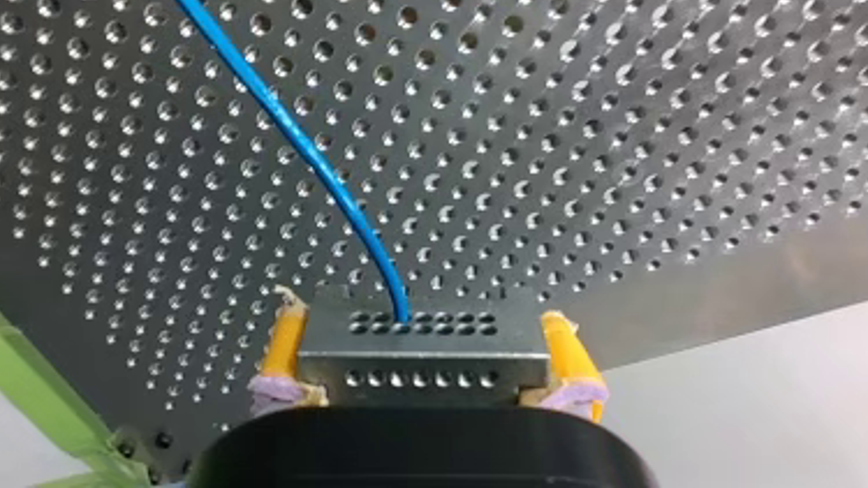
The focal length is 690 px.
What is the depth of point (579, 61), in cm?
30.9
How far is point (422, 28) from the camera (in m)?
0.301
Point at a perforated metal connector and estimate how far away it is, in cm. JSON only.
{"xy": [457, 357], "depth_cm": 11.2}
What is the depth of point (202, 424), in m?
0.446
